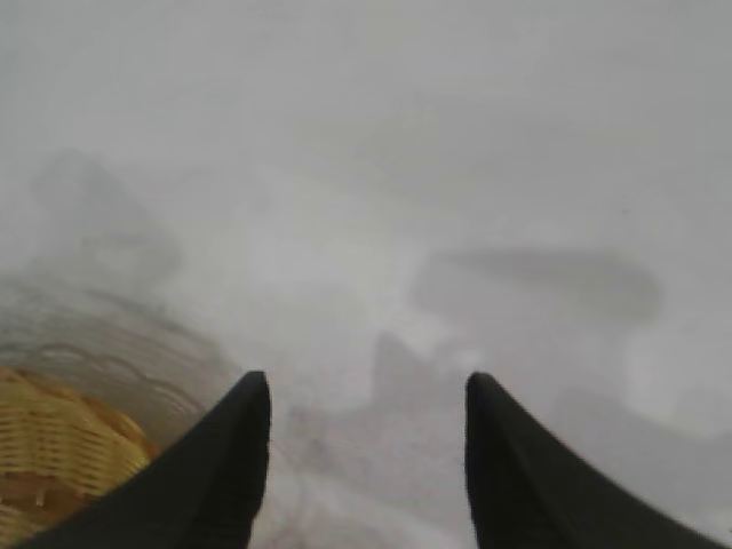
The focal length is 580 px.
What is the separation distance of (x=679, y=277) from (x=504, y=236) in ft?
0.195

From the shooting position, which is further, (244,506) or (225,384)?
(225,384)

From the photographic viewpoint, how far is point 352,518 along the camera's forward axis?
0.218 meters

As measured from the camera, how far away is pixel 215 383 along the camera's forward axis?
24.1 cm

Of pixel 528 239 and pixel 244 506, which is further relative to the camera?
pixel 528 239

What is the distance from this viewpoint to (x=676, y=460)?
19.3 cm

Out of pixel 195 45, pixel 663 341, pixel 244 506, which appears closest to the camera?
pixel 244 506

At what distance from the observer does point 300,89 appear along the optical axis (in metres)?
0.253

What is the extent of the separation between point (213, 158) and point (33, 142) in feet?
0.330

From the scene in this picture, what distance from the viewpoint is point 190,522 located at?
7.1 centimetres

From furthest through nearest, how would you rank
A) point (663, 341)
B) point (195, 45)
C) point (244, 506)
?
point (195, 45) → point (663, 341) → point (244, 506)

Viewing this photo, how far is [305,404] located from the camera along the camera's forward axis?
0.230 metres

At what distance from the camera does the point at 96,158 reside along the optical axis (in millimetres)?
277

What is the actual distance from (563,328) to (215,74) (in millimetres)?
185

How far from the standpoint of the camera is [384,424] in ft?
0.722

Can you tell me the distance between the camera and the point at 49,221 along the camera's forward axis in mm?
278

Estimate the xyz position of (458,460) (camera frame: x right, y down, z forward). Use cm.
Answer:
(3.2, 7.1, 21.1)

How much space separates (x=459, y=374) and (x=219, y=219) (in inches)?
4.76

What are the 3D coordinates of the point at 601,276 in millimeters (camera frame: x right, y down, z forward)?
(81, 5, 207)

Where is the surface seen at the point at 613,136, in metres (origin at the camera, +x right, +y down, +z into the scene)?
(0.088, -0.045, 0.214)

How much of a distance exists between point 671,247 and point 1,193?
29.8 cm

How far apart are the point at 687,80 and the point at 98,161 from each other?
249 millimetres

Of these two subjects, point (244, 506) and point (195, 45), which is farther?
point (195, 45)
